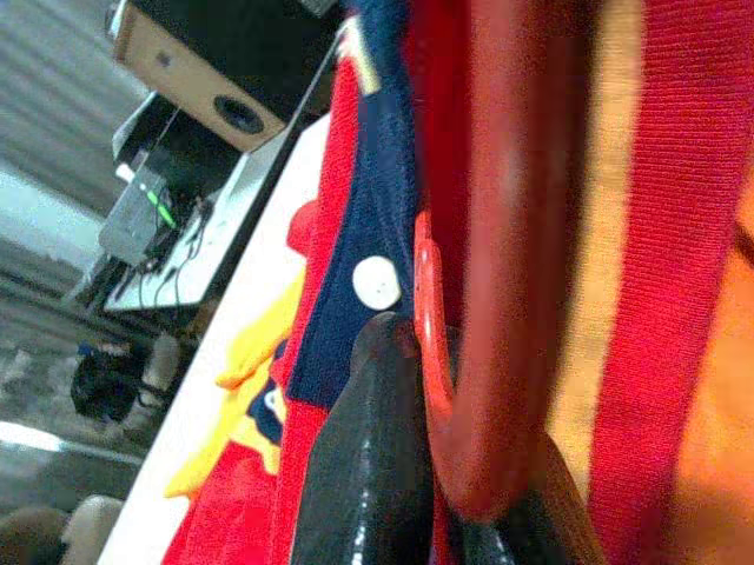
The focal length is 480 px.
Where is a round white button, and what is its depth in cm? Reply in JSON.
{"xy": [378, 283], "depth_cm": 11.1}
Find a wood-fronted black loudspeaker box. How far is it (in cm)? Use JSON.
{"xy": [199, 71], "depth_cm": 92.5}
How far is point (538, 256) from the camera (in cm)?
6.0
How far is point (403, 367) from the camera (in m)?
0.07
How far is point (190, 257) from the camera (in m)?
1.02
